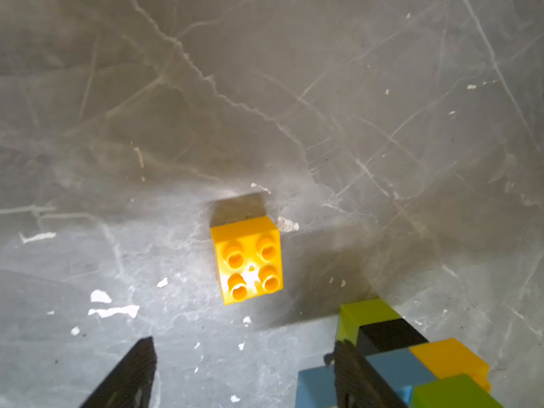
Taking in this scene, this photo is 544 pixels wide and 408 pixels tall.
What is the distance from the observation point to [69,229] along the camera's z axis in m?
0.115

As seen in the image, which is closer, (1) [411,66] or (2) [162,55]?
(2) [162,55]

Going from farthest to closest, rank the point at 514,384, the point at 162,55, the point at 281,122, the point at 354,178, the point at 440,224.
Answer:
1. the point at 514,384
2. the point at 440,224
3. the point at 354,178
4. the point at 281,122
5. the point at 162,55

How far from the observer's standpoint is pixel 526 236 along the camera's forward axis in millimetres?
233

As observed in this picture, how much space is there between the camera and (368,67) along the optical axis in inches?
5.79

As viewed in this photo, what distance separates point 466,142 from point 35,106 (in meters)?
0.229

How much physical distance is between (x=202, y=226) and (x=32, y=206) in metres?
0.075

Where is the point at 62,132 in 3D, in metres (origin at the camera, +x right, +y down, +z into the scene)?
(-0.087, -0.028, 0.104)

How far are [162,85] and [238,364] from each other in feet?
0.507

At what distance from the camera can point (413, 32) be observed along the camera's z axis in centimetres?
15.1

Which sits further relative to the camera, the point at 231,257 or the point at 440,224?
the point at 440,224

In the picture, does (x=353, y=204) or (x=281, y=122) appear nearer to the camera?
(x=281, y=122)

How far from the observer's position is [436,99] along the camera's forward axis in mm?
168

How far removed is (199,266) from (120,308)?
0.147 feet

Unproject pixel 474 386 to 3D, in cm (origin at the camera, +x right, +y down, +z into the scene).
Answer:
(9.0, 7.7, 13.7)

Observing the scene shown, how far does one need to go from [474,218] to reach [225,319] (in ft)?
0.589

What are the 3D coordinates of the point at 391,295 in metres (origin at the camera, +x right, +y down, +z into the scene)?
(0.080, 0.058, 0.200)

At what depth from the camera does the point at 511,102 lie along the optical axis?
18.9cm

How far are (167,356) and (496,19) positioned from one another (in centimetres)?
25.5

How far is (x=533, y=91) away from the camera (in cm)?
19.3

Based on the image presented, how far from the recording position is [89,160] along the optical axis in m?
0.111

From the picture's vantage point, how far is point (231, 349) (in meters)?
0.165

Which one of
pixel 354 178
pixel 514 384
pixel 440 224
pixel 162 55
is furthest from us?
pixel 514 384
